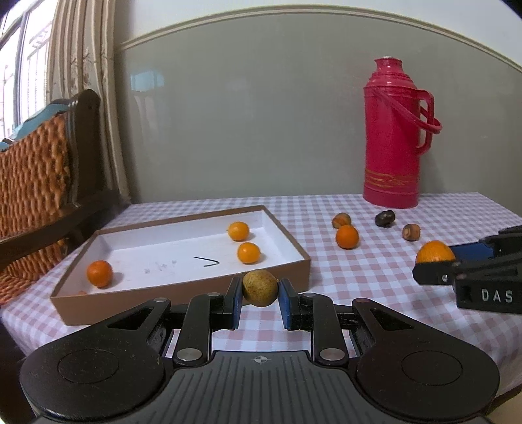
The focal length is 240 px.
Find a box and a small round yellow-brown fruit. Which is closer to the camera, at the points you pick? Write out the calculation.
Box: at (153, 258), depth ≈ 37.2 cm
Small round yellow-brown fruit: at (260, 284), depth ≈ 13.5 cm
Comparison: 13.5 < 37.2
Closer to the camera: small round yellow-brown fruit
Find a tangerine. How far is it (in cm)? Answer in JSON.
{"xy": [100, 270], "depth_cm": 28.7}
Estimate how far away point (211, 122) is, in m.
0.62
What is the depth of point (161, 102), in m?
0.61
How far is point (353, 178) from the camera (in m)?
0.64
